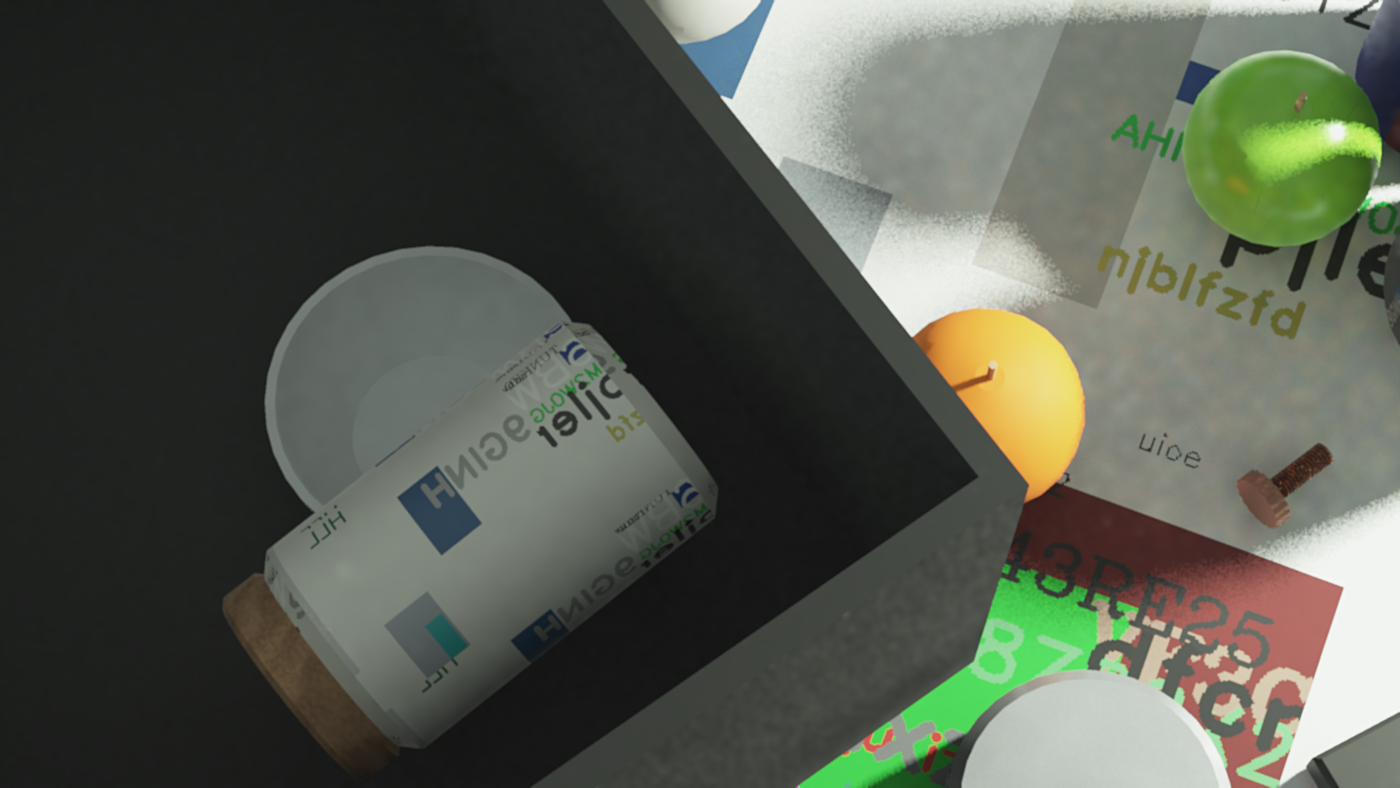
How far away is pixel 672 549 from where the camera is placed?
90.0cm

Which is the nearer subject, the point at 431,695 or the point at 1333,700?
the point at 431,695

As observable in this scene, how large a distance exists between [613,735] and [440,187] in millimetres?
289

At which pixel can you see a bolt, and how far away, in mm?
(1281, 485), 977 mm

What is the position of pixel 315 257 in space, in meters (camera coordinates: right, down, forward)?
(-0.125, -0.044, 1.014)

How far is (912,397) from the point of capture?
0.822 m

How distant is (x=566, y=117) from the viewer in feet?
3.205

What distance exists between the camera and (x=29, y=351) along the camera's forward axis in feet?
3.288

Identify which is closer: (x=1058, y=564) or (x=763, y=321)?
(x=763, y=321)

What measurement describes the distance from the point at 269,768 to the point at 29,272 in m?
0.185

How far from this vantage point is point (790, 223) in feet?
2.744

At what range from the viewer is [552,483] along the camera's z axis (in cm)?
86.9

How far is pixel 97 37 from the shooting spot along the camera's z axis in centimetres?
104.2

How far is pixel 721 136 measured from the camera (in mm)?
845

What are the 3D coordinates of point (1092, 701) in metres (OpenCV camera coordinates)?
(0.117, 0.092, 0.929)

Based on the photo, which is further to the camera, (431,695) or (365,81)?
(365,81)

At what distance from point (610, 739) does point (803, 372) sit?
0.526 ft

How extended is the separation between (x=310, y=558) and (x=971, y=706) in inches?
8.62
